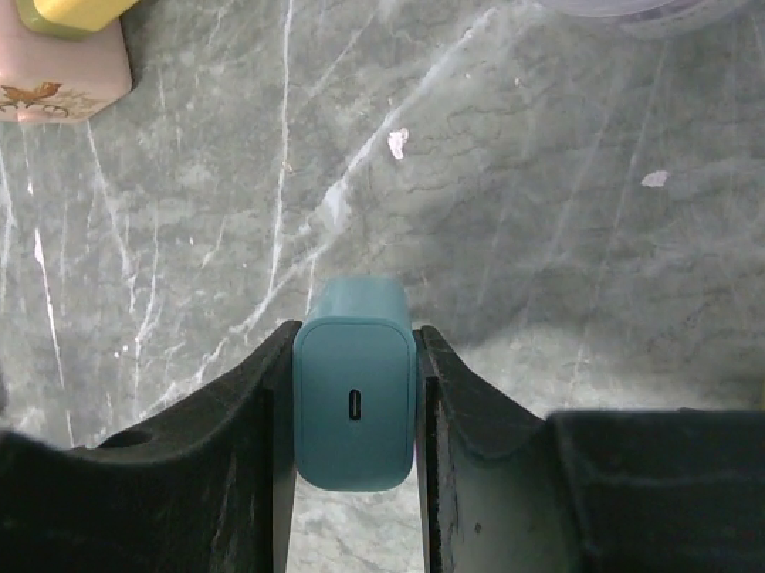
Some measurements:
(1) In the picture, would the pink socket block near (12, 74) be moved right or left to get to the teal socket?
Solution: right
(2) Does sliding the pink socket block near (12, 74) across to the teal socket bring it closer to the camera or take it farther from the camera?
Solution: closer
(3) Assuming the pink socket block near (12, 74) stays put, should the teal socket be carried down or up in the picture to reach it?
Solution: up
